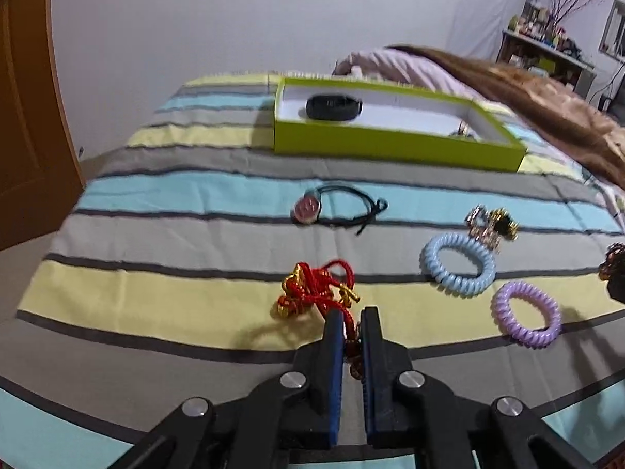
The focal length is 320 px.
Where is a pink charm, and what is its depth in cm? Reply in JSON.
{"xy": [307, 207], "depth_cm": 22.3}
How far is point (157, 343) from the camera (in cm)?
13.8
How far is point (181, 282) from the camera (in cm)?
16.8
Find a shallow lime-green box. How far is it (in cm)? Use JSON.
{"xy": [419, 116], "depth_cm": 40.5}
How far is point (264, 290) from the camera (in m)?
0.176
